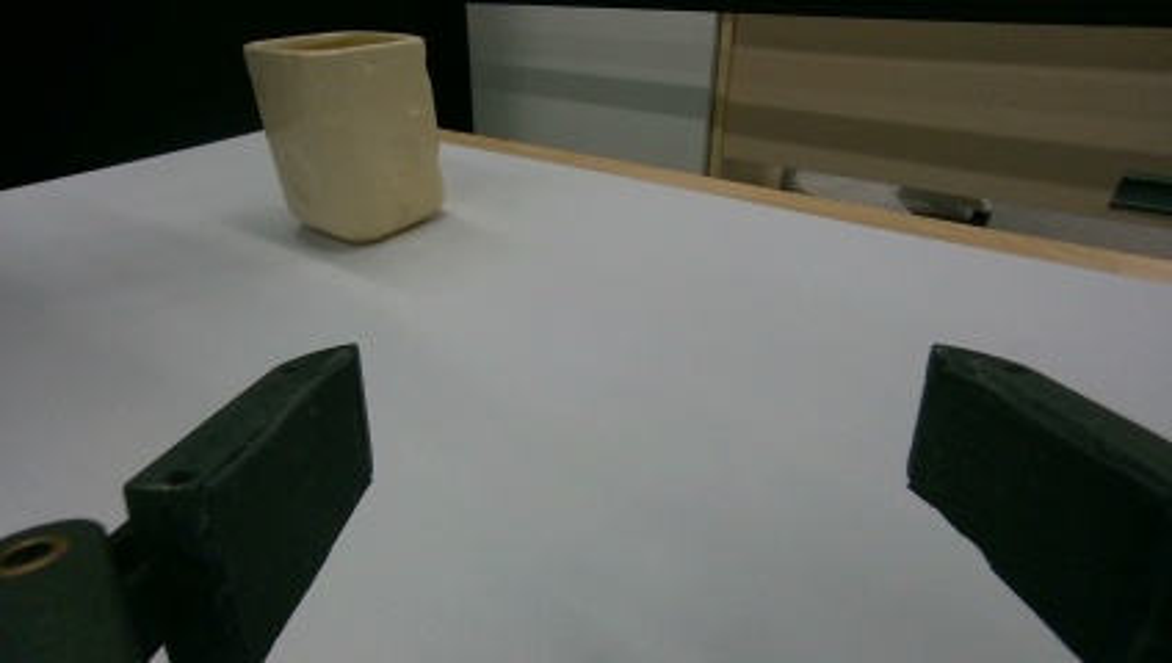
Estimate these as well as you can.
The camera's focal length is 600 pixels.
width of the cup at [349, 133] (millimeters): 98
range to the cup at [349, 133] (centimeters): 32.6
